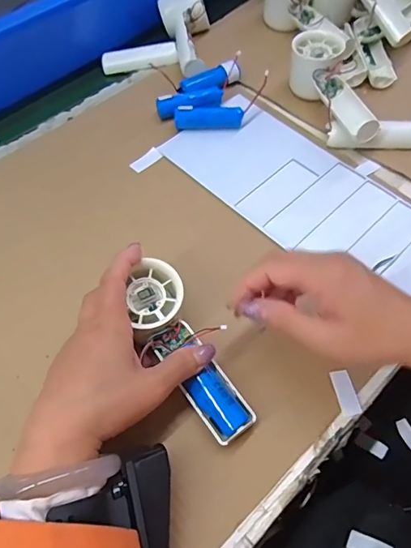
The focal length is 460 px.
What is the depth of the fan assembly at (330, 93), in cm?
49.4
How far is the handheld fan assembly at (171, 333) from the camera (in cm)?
34.8
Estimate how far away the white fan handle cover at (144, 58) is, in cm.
56.5
